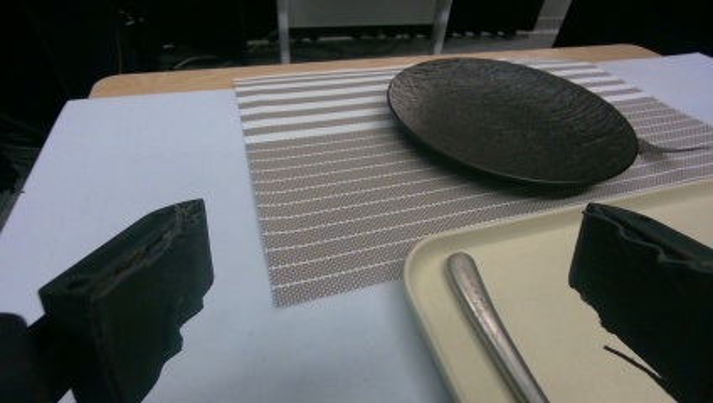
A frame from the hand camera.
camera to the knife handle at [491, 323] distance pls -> roughly 18.2cm
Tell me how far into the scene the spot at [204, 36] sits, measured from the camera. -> roughly 158.0cm
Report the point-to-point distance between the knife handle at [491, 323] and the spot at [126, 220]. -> roughly 21.9cm
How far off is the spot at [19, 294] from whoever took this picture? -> roughly 18.4cm
